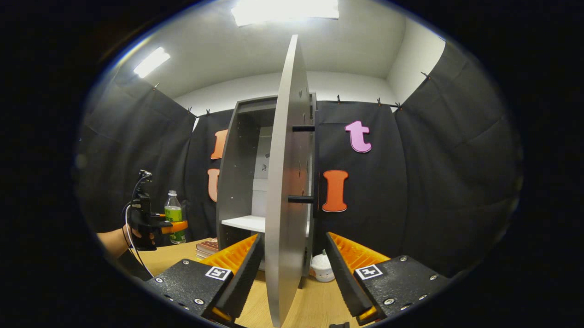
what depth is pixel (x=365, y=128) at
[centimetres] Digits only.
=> 80.0
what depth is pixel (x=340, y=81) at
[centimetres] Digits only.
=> 164.6
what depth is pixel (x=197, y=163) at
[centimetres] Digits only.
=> 92.7
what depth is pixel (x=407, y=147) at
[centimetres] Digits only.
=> 69.9
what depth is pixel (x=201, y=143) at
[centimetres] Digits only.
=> 97.6
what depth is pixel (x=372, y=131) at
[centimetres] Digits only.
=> 79.3
